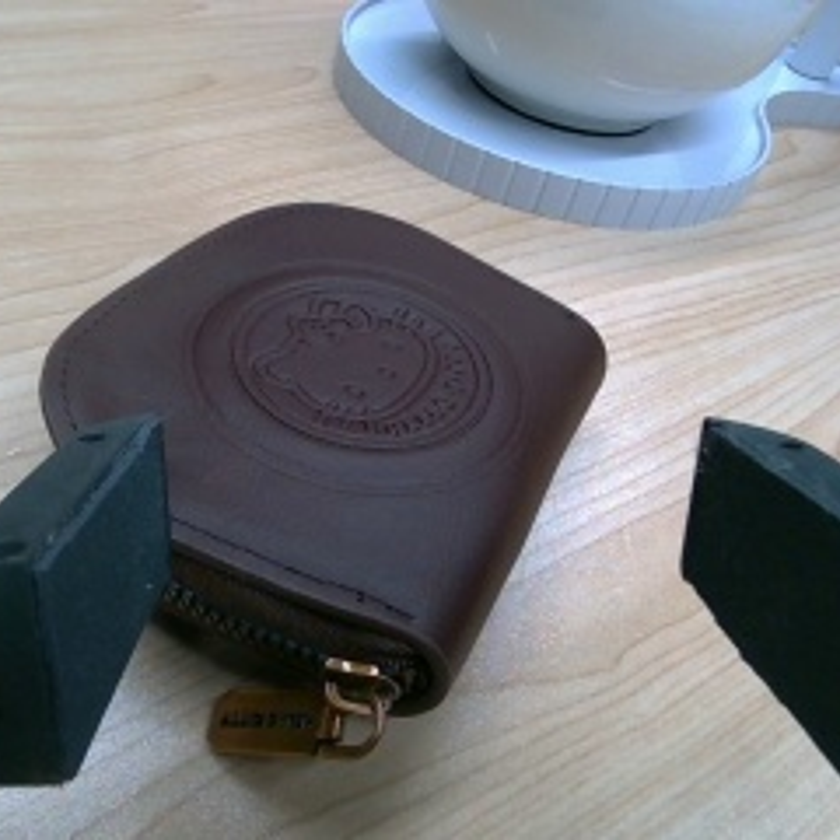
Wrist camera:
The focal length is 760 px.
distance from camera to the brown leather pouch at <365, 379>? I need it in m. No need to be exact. Approximately 0.14m.
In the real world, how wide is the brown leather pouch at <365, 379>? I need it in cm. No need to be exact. Maybe 9cm.
